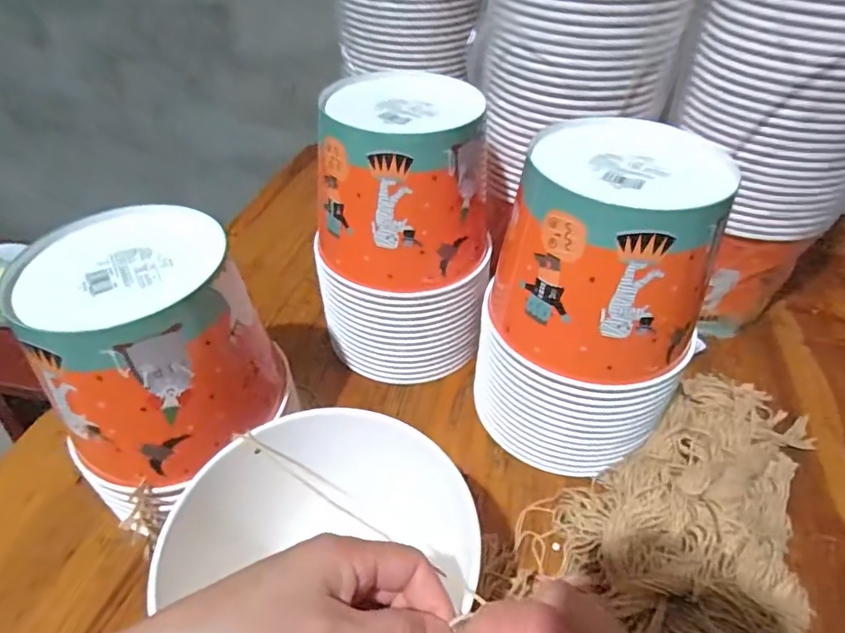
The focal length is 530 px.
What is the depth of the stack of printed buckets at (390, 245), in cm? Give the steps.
Edges: (402, 70), (402, 385)
Real size ≈ 29.1 cm
Size in the image = 385 - 70 = 315 px
Distance = focal length · real size / size in the image = 530 · 29.1 / 315 = 49.0 cm
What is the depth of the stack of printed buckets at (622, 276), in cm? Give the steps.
Edges: (643, 120), (550, 473)
Real size ≈ 28.8 cm
Size in the image = √((643 - 550)² + (473 - 120)²) = 365 px
Distance = focal length · real size / size in the image = 530 · 28.8 / 365 = 41.8 cm
